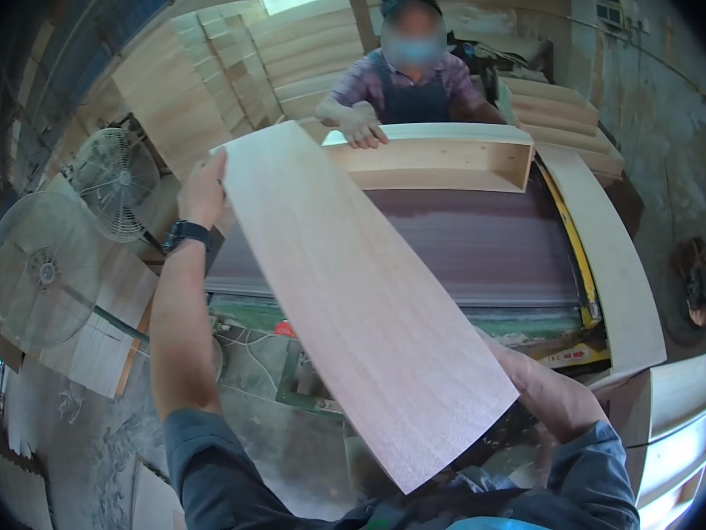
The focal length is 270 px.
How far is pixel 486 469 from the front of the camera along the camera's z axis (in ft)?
1.467

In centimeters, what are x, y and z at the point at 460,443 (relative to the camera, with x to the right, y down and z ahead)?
(10.9, 17.8, 21.4)

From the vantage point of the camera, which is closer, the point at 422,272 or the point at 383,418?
the point at 383,418

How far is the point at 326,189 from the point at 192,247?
0.621ft

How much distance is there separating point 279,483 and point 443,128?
149.2cm

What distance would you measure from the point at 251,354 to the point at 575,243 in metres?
1.480

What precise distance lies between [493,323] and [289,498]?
1.169 m

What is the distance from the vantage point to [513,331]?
0.463 metres

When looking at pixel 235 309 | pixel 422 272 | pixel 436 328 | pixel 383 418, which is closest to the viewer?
pixel 383 418

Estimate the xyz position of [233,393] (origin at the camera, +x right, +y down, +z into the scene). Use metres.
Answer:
(-0.630, 0.680, 1.232)

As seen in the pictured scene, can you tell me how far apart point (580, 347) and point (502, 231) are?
0.337 metres

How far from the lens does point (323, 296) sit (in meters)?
0.283

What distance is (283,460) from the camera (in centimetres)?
98.6

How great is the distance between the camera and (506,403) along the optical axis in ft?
0.772

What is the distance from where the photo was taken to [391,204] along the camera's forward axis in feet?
2.317

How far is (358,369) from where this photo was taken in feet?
0.815

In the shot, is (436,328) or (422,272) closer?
(436,328)

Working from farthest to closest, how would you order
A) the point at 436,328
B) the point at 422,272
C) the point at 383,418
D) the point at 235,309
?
the point at 235,309
the point at 422,272
the point at 436,328
the point at 383,418

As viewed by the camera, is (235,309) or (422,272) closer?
(422,272)

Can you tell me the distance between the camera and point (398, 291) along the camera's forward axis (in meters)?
0.293

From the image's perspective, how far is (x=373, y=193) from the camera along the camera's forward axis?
73.0 cm

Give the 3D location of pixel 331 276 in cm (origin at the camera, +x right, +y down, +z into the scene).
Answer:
(-2.3, 1.3, 29.3)

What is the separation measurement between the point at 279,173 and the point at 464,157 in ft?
1.830
